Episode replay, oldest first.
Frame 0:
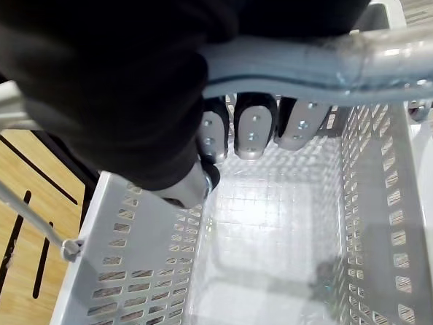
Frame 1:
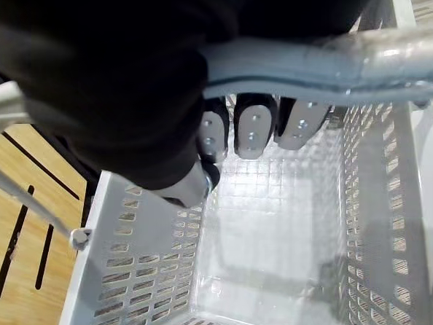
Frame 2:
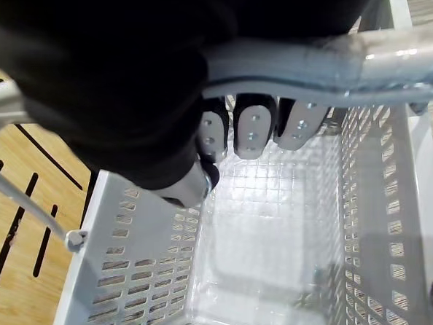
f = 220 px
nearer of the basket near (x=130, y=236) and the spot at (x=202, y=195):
The spot at (x=202, y=195)
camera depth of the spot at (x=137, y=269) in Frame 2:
23.0 cm
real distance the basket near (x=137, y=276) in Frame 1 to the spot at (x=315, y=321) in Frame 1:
23.1 cm
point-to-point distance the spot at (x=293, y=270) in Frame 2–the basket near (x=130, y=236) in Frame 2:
22.8 cm
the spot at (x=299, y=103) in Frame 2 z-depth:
7.9 cm
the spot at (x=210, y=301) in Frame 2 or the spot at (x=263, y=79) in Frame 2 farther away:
The spot at (x=210, y=301) in Frame 2
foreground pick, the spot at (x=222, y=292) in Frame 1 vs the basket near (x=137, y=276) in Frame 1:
The basket near (x=137, y=276) in Frame 1
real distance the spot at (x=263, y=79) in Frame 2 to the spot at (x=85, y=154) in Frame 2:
5.6 cm
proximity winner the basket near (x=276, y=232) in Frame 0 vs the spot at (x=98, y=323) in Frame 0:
The spot at (x=98, y=323) in Frame 0
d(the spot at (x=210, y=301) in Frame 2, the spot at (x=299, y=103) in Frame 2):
33.2 cm
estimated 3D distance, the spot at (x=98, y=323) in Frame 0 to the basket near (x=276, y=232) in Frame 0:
25.2 cm
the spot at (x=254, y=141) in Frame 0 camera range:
10.0 cm
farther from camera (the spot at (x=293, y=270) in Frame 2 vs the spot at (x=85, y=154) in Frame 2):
The spot at (x=293, y=270) in Frame 2
